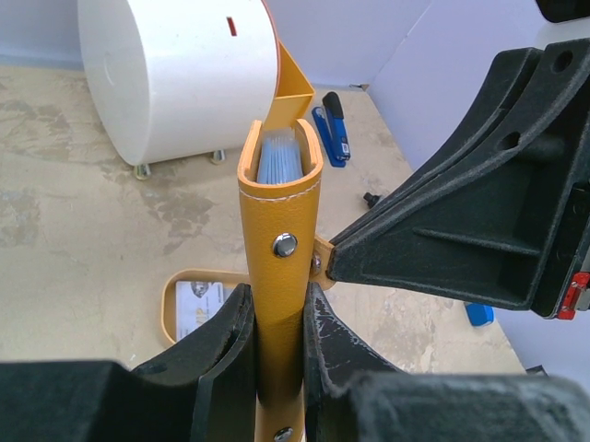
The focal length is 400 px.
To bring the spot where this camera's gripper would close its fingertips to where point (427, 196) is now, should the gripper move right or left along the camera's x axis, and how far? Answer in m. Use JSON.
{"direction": "right", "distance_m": 0.054}

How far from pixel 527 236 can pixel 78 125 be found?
608 mm

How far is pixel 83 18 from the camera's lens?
515mm

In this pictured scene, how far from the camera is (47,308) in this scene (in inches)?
17.61

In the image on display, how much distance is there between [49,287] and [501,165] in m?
0.48

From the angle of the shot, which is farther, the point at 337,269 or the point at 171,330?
the point at 171,330

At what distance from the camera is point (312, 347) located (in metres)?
0.09

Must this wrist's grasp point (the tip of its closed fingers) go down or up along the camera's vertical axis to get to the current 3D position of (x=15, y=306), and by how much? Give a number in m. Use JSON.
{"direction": "down", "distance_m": 0.067}

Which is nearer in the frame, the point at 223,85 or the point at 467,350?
the point at 223,85

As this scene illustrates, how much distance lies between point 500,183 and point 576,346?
2.318 ft

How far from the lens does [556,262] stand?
14.5 centimetres

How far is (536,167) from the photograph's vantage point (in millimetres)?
149

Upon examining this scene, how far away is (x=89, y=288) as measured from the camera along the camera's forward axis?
0.48m

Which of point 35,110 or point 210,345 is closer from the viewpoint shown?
point 210,345

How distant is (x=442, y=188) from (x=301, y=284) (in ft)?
0.24

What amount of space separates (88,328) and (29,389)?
0.49 meters

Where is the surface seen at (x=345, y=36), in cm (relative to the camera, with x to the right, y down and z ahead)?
(10.7, -39.1, 83.7)

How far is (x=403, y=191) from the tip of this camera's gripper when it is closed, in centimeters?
6.1

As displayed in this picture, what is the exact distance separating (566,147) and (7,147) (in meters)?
0.61

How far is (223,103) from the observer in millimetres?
478

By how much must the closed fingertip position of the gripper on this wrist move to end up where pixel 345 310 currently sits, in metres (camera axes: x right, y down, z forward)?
(0.083, 0.114, 0.468)

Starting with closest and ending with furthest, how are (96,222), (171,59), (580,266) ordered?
(580,266)
(171,59)
(96,222)

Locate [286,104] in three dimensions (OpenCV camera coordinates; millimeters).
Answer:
(-12, -165, 564)

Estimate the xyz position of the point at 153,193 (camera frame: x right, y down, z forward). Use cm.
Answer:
(-20.4, -3.9, 57.6)

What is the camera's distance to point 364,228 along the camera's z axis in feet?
0.50

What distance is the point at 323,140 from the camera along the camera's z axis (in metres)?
0.80

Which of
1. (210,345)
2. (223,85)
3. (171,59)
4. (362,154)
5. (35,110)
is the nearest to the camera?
(210,345)
